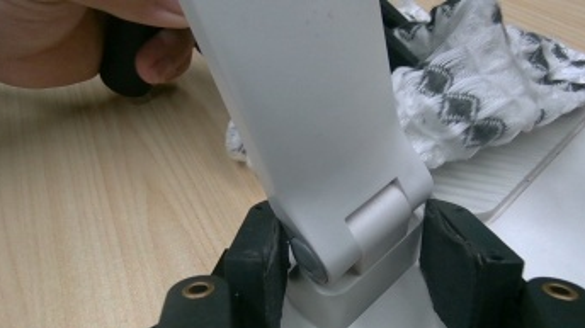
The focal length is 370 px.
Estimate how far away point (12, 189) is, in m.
0.160
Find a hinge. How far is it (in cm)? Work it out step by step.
Position in the image: (363, 243)
Edge pixels: (361, 208), (393, 247)
Apparent size = √((393 − 361)² + (247 − 208)²) = 50 px
Real size ≈ 1.2 cm
Depth = focal length × real size ÷ apparent size = 370 × 1.2 ÷ 50 = 8.9 cm
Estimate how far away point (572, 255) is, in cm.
11.2
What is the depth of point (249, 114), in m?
0.061
